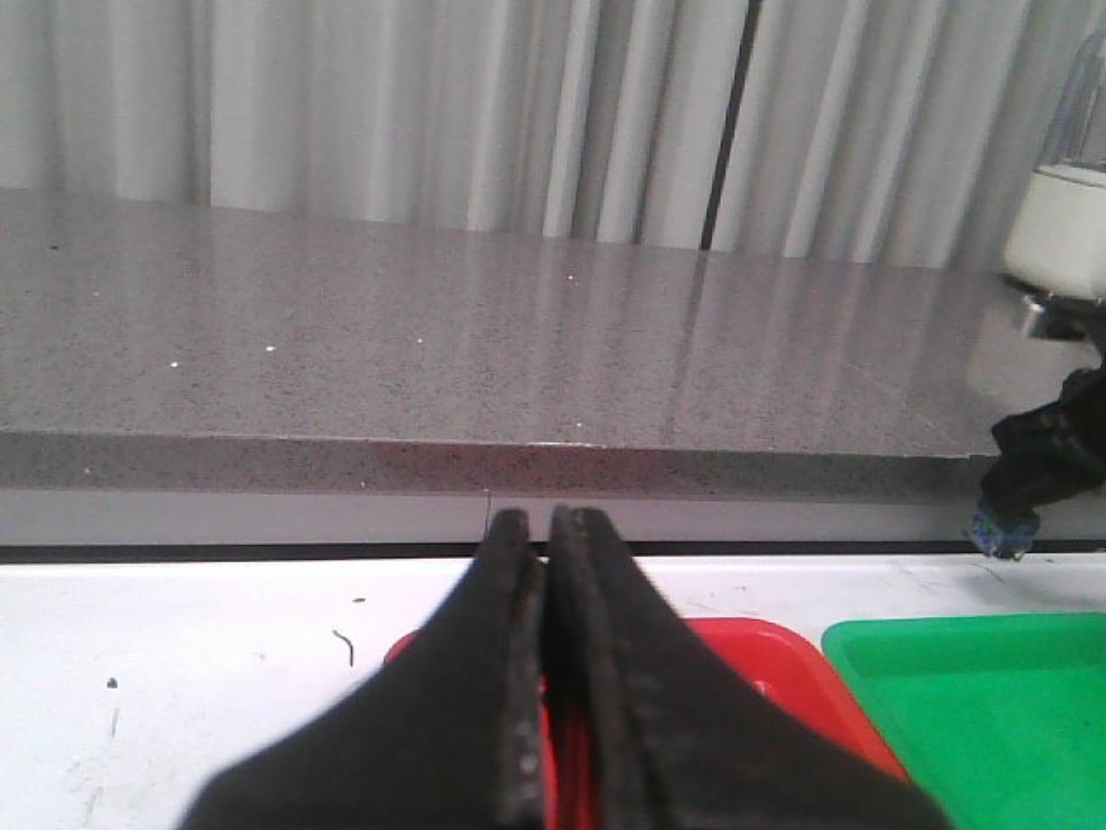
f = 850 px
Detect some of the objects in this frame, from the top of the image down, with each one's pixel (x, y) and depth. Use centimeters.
- red tray: [778, 661], 52.3 cm
- green tray: [1001, 720], 52.4 cm

